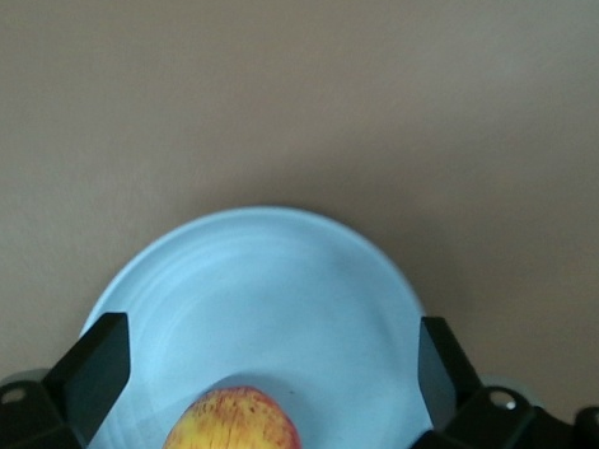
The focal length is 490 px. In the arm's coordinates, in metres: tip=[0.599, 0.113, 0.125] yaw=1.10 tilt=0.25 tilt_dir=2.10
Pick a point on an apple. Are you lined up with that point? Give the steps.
Apple: at (233, 421)
Where the gripper would land: (261, 293)
Offset right in the image ≈ -0.015 m
Offset up in the image ≈ -0.054 m
Image right, in the arm's axes = (cos(yaw), sin(yaw)) = (cos(1.10), sin(1.10)) = (0.454, 0.891)
Image up, in the arm's axes = (-sin(yaw), cos(yaw)) = (-0.891, 0.454)
Move = offset right × image right + offset up × image up = -0.015 × (0.454, 0.891) + (-0.054) × (-0.891, 0.454) = (0.041, -0.038) m
Goal = tip + move = (0.599, 0.113) + (0.041, -0.038) = (0.640, 0.075) m
Distance to move = √(0.041² + (-0.038)²) = 0.056 m
Lined up (within 0.02 m)? 0.056 ≥ 0.02, so no
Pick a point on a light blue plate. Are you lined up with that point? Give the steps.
Light blue plate: at (272, 299)
Where the gripper would land: (261, 293)
Offset right in the image ≈ 0.006 m
Offset up in the image ≈ -0.004 m
Image right, in the arm's axes = (cos(yaw), sin(yaw)) = (cos(1.10), sin(1.10)) = (0.454, 0.891)
Image up, in the arm's axes = (-sin(yaw), cos(yaw)) = (-0.891, 0.454)
Move = offset right × image right + offset up × image up = 0.006 × (0.454, 0.891) + (-0.004) × (-0.891, 0.454) = (0.006, 0.004) m
Goal = tip + move = (0.599, 0.113) + (0.006, 0.004) = (0.605, 0.117) m
Distance to move = √(0.006² + 0.004²) = 0.007 m
Lined up (within 0.02 m)? 0.007 < 0.02, so yes
